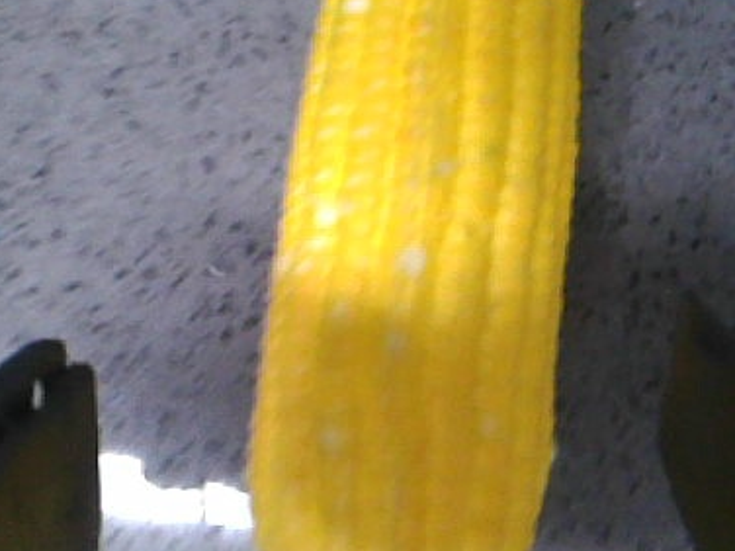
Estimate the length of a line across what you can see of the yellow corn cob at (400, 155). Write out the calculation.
True span ≈ 4.9 cm
Opposite edges: (294, 145), (572, 172)
Span in pixels = sqrt((572 - 294)^2 + (172 - 145)^2) = 279 px
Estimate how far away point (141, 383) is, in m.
0.192
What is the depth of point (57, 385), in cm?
10.3
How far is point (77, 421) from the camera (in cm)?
10.9
